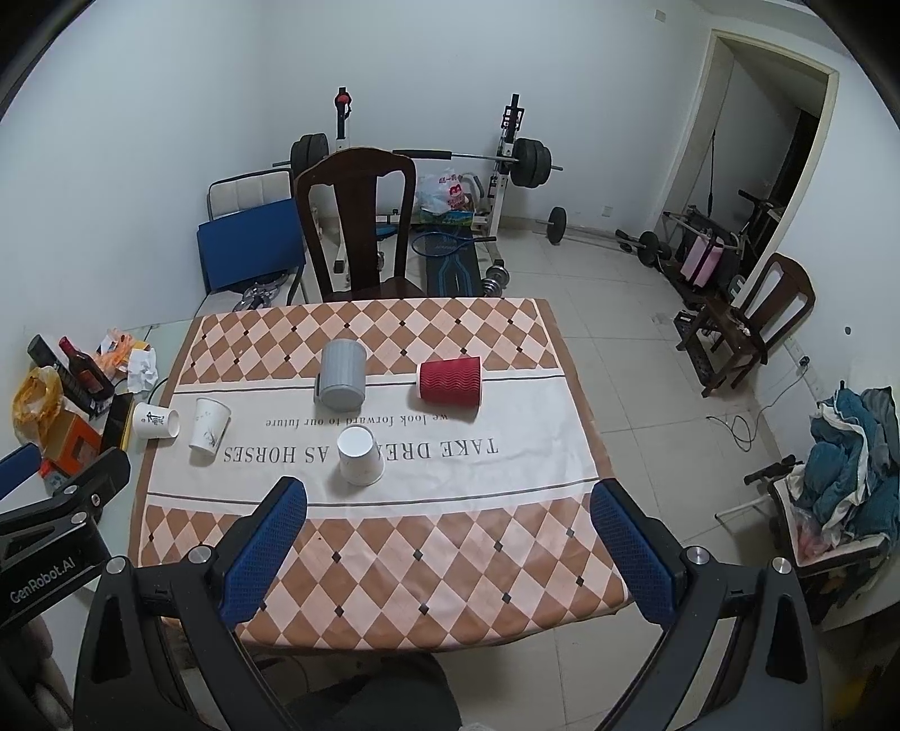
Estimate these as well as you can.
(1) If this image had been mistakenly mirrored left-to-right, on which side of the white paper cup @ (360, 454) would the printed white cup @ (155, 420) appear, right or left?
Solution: right
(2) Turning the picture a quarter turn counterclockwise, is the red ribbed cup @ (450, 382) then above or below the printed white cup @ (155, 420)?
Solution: above
